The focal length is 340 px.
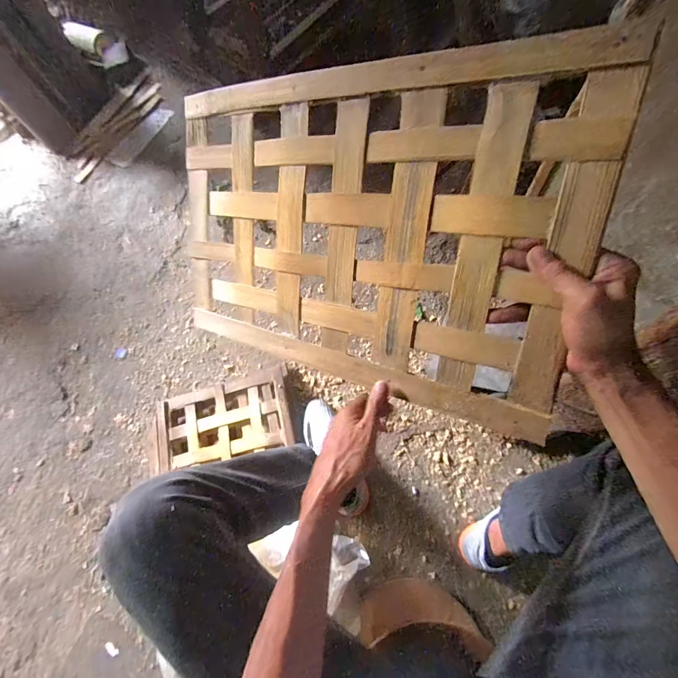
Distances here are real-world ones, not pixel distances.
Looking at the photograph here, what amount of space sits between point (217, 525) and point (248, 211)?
1.338 feet

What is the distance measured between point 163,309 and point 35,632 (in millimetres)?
823

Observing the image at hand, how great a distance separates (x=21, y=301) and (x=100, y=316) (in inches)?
11.43

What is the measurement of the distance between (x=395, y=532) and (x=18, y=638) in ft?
2.904

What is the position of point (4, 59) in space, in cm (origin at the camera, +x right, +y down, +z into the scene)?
(-103.5, -86.6, 105.7)

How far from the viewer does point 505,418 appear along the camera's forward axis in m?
0.358

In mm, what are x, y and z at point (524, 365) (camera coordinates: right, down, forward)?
(186, 27, 342)

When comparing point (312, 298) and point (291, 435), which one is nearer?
point (312, 298)

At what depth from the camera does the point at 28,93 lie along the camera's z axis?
1127 millimetres

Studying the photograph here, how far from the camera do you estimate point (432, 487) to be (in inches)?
31.86

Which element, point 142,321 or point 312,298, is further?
point 142,321

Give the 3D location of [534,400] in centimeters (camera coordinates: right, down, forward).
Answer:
(19.7, 6.2, 34.2)

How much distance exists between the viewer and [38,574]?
0.811 meters

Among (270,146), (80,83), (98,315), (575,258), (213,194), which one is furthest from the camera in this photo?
(80,83)

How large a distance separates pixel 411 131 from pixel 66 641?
1.196 metres

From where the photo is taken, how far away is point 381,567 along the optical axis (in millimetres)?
754

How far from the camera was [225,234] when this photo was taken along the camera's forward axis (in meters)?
0.516

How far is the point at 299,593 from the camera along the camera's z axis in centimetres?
33.5

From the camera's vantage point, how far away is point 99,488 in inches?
34.08

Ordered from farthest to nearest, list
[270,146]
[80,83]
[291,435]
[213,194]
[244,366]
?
[80,83]
[244,366]
[291,435]
[213,194]
[270,146]

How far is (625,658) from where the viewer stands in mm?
357

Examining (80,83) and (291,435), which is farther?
(80,83)

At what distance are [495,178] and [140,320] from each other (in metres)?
1.057
